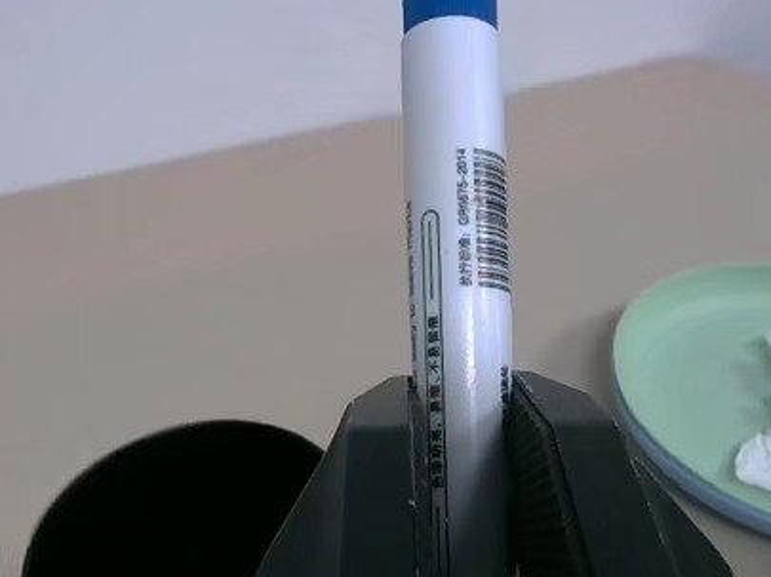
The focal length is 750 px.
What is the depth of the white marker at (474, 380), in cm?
9.8
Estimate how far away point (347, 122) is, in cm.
65.8
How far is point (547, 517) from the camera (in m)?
0.072
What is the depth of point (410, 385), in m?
0.098
